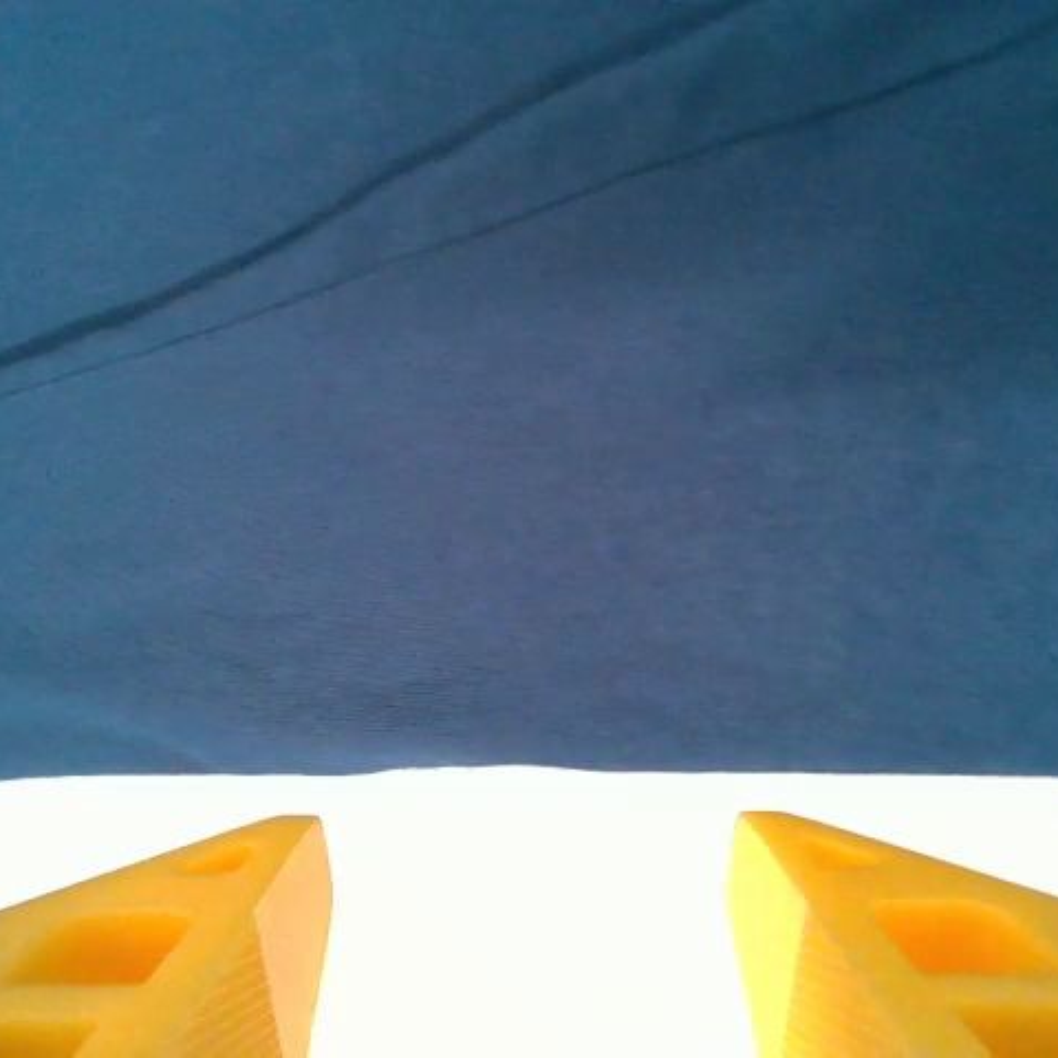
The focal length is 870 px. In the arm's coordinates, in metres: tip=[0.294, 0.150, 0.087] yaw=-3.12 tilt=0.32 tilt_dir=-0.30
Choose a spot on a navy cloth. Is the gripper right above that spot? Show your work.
Navy cloth: pixel (333, 384)
Spot straight below the gripper: (648, 580)
Offset right in the picture ~ -0.061 m
Offset up in the picture ~ 0.034 m
Picture right, in the arm's axes = (cos(yaw), sin(yaw)) = (cos(-3.12), sin(-3.12)) = (-1.000, -0.022)
Picture up, in the arm's axes = (-sin(yaw), cos(yaw)) = (0.022, -1.000)
Move = offset right * picture right + offset up * picture up = -0.061 * (-1.000, -0.022) + 0.034 * (0.022, -1.000) = (0.062, -0.033) m
Target = tip + move = (0.294, 0.150) + (0.062, -0.033) = (0.356, 0.117) m
Length of the move = sqrt(0.062**2 + (-0.033)**2) = 0.070 m
Lined up (within 0.02 m)? 0.070 >= 0.02, so no
